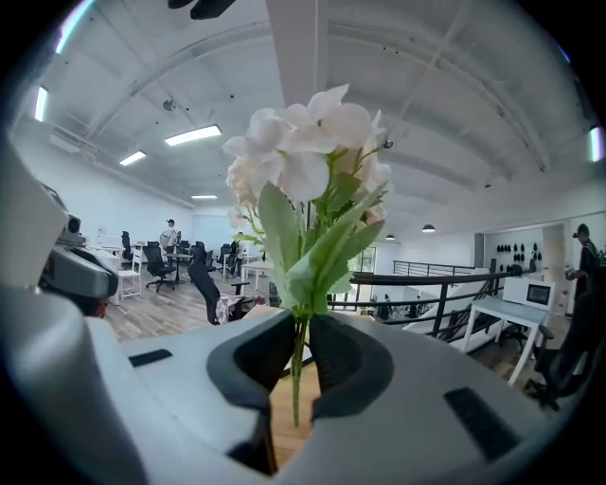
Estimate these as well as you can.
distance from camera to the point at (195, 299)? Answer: It's roughly 231.6 centimeters from the lens.
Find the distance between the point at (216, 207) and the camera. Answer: The camera is 540.2 centimeters from the point at (216, 207).
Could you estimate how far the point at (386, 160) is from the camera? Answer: I'd say 313.8 centimeters.
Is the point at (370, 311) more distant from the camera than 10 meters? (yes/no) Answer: no
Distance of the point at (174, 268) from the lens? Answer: 259.5 centimeters or so.
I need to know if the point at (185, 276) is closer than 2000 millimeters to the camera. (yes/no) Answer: no
